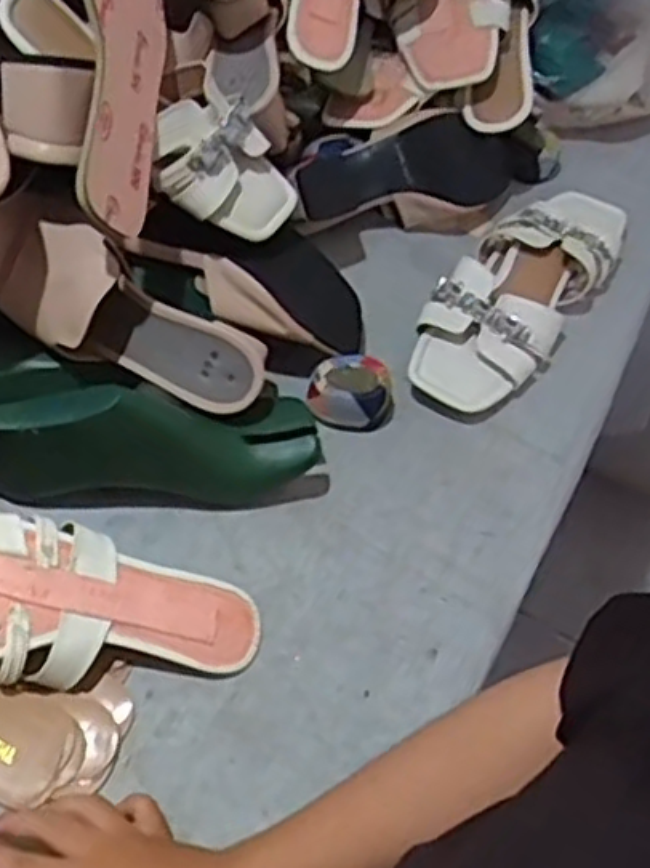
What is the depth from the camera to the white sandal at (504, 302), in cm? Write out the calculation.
Opposite edges: (588, 195), (436, 403)
Actual size across the view ≈ 22.1 cm
Apparent size = sqrt((588 - 436)^2 + (403 - 195)^2) = 258 px
Focal length ≈ 940 px
Distance from the camera = focal length * actual size / apparent size = 940 * 22.1 / 258 = 80.5 cm
